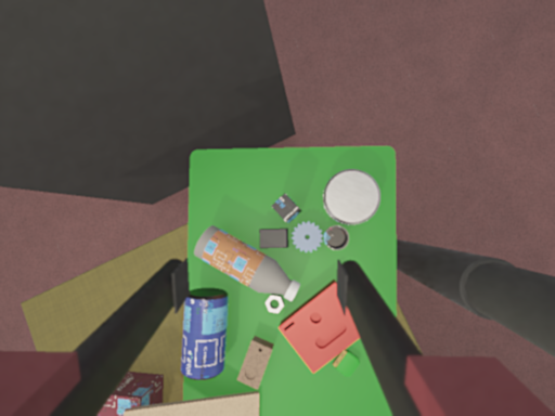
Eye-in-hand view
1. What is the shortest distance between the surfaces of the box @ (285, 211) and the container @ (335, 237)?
about 0.049 metres
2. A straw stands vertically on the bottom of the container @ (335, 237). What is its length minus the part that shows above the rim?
about 0.042 metres
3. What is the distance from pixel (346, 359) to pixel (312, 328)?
about 0.076 metres
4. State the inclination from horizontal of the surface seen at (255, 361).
about 0°
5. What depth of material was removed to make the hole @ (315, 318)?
about 0.014 metres
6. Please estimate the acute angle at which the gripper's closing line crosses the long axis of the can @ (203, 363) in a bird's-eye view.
about 88°
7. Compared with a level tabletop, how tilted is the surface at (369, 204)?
about 1°
